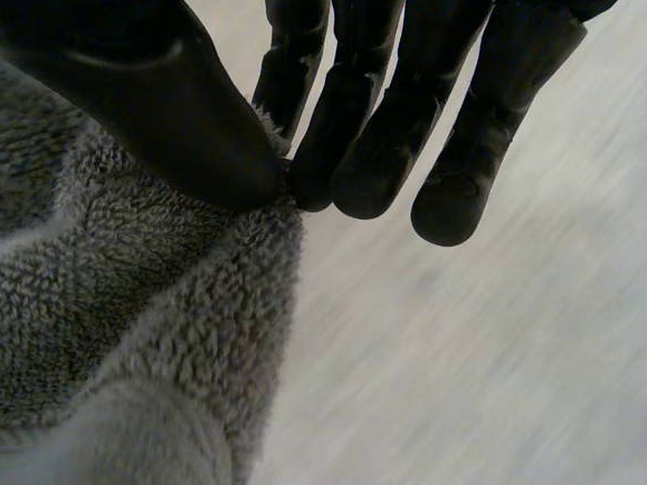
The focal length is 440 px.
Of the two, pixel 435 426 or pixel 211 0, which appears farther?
pixel 211 0

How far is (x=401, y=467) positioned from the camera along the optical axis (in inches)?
19.44

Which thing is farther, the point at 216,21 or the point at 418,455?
the point at 216,21

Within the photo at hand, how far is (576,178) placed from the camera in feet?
1.761

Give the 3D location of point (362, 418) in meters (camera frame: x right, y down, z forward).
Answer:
(0.045, 0.206, 0.514)

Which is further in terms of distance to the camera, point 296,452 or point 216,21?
point 216,21

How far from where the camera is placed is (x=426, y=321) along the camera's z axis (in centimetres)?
52.8

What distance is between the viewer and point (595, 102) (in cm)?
55.6

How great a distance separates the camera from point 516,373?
496mm

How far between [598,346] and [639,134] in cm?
25.9

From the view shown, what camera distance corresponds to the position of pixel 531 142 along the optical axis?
0.558 meters

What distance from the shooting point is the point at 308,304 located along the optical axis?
56.1 centimetres

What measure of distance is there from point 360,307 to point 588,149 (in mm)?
337

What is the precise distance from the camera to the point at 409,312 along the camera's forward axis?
0.535m

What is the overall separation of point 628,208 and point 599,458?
27.6 centimetres

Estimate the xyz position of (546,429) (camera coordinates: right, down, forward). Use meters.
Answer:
(0.239, 0.201, 0.477)

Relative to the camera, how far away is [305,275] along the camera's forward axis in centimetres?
57.3

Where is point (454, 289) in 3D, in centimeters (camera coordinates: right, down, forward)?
(15.5, 5.7, 53.1)

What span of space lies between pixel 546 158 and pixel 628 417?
0.301 meters

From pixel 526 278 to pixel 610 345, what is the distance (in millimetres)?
108

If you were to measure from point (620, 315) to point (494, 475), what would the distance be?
222 millimetres
